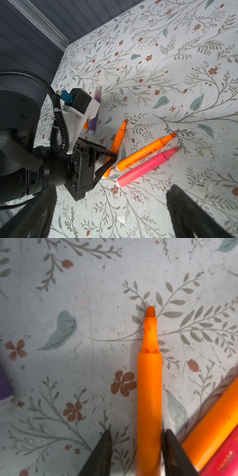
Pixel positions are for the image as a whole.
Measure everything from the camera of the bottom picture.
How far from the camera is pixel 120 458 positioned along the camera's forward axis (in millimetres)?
102

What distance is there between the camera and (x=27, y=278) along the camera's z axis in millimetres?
95

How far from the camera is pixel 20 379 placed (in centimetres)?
10.0

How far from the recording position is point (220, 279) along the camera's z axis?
0.292 ft

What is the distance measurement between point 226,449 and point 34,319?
145 millimetres

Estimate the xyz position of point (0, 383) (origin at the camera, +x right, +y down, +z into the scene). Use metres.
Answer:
(-0.068, 0.014, 0.096)

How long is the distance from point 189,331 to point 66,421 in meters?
0.097

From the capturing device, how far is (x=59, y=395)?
0.100 metres

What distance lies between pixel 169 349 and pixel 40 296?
86mm

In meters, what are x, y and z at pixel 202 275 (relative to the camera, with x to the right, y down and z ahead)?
(0.055, -0.050, 0.090)

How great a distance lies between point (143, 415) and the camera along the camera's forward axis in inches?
3.43

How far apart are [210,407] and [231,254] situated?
98 mm

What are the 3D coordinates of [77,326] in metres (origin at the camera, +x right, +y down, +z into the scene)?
(-0.025, -0.018, 0.096)

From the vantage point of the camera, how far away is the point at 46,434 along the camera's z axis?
10.2cm

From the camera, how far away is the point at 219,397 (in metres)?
0.095

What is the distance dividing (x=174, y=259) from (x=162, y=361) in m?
0.062

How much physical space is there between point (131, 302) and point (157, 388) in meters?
0.053

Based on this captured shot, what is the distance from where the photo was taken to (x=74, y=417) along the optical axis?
101 mm
